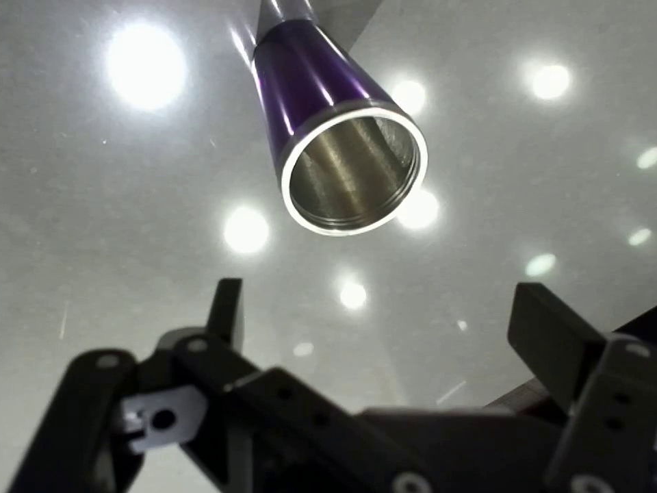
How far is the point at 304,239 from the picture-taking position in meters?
0.53

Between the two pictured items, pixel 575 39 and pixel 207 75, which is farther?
pixel 575 39

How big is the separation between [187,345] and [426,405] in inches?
31.89

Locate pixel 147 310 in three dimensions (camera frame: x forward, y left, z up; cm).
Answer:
(53.7, 19.9, -7.0)

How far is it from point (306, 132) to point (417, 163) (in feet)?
0.23

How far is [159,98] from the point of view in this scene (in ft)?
1.25

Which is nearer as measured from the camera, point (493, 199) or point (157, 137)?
point (157, 137)

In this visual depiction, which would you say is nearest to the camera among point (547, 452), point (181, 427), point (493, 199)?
point (547, 452)

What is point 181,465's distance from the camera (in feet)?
2.60

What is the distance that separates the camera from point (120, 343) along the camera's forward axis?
1.839 feet

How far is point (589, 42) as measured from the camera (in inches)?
17.77

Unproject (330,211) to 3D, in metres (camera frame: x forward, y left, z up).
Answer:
(0.307, -0.001, 0.021)

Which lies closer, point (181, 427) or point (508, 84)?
point (181, 427)

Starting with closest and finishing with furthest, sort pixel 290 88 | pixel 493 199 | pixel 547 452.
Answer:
pixel 547 452
pixel 290 88
pixel 493 199

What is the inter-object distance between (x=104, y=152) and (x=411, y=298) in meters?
0.40

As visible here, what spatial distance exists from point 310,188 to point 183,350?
0.20m

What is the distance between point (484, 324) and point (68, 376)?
27.06 inches

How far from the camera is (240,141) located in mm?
427

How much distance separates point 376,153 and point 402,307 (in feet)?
1.20

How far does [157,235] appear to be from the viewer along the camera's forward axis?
47.1 centimetres

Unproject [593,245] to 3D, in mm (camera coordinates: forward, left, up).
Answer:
(656, -329, 1)

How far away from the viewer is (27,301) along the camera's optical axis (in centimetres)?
48.4

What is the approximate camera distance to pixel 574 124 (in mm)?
511
